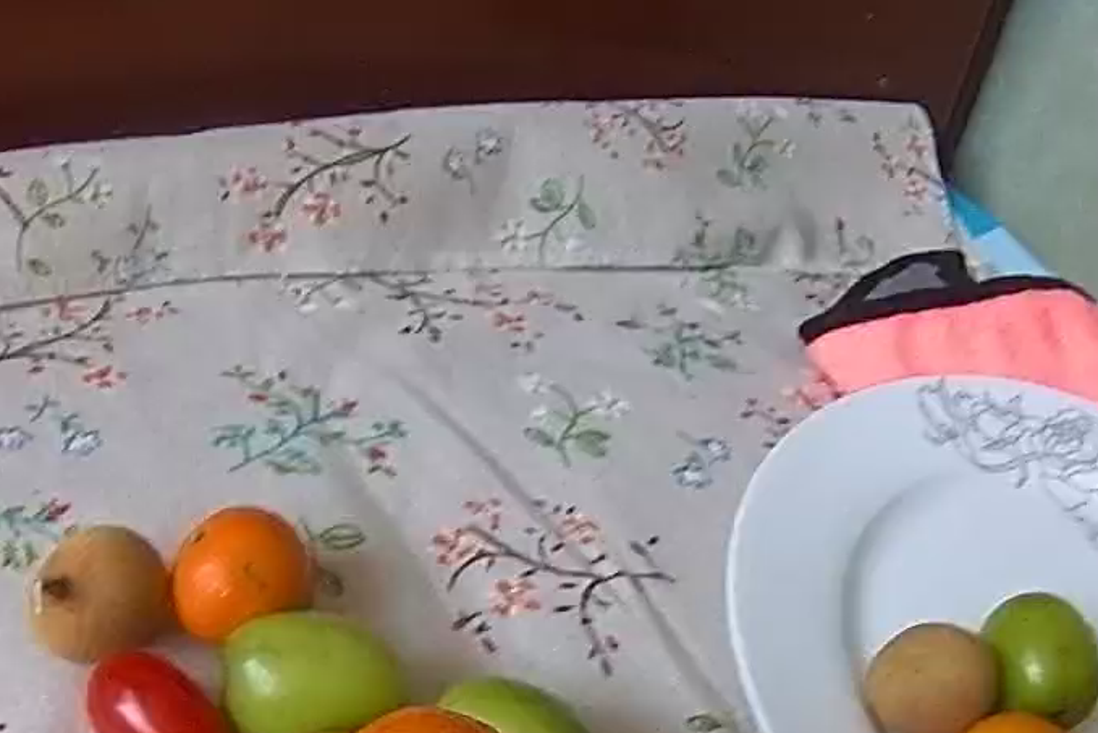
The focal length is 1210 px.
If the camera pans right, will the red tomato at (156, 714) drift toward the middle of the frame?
no
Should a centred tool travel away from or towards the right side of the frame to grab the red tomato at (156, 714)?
away from
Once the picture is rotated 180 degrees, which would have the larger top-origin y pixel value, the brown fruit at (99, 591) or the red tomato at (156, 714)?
the brown fruit
